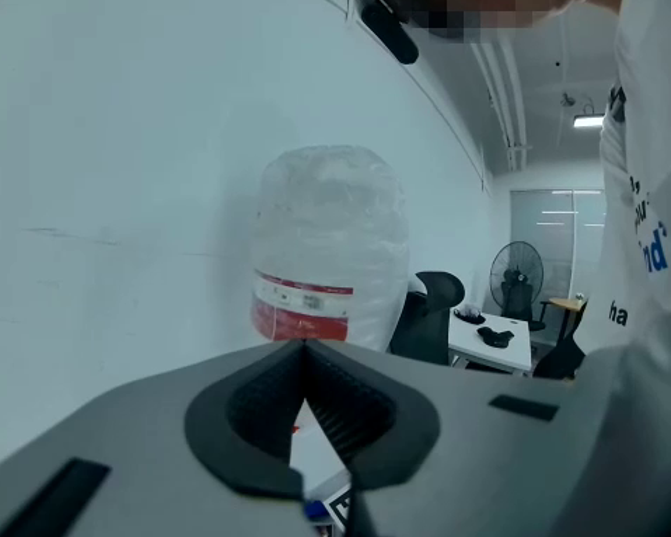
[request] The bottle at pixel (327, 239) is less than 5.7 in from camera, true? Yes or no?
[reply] No
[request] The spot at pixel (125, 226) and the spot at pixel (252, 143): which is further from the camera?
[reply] The spot at pixel (252, 143)
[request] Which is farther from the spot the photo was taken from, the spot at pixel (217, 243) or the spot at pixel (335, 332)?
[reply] The spot at pixel (217, 243)
